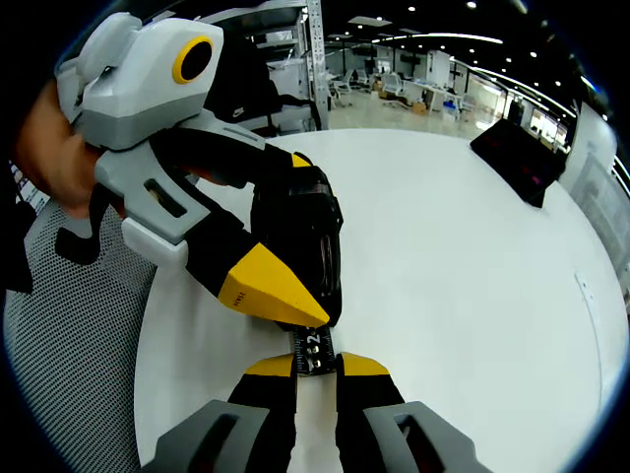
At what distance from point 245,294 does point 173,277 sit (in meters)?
0.156

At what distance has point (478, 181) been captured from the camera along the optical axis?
9.87 inches

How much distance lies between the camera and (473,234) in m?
0.184

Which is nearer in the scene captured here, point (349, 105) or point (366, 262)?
point (366, 262)

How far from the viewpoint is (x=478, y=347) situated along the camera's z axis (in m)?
0.113

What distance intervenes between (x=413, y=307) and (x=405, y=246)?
6.0 centimetres

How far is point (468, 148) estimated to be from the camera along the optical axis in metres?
0.342

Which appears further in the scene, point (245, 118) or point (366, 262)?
point (245, 118)

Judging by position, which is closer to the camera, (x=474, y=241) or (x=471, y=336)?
(x=471, y=336)

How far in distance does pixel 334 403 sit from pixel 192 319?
13.0 centimetres

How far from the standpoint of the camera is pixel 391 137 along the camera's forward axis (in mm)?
353

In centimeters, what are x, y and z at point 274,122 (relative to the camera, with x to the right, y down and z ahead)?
(-22.0, -63.9, 89.2)

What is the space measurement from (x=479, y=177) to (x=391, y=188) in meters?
0.191

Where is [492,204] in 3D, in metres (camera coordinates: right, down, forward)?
(0.249, -0.065, 0.215)

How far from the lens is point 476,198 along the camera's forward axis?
22.3 centimetres

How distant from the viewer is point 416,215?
206 millimetres

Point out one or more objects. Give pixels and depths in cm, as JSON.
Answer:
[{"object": "blade", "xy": [312, 346], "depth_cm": 10.9}]

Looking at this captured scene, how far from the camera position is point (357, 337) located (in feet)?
0.440
